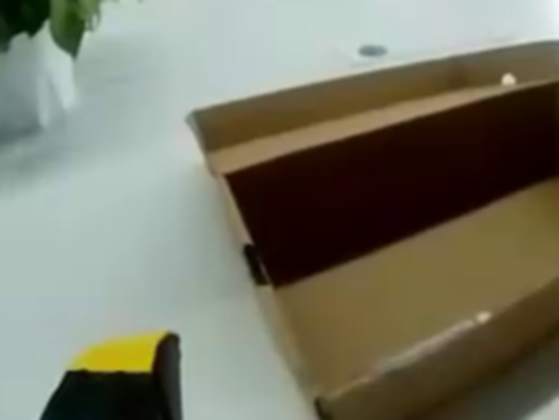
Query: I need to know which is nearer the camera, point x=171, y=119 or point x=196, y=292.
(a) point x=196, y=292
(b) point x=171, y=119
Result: a
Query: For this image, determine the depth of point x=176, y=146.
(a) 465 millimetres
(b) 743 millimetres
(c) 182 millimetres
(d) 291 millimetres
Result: a
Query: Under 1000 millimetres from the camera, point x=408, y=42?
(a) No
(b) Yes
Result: b
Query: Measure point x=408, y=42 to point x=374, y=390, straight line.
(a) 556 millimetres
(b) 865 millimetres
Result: a
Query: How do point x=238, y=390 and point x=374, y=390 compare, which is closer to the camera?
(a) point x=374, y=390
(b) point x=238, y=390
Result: a
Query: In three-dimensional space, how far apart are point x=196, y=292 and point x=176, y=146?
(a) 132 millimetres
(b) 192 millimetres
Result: b
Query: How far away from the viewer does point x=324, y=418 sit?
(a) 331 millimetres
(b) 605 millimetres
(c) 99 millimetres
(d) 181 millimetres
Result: d
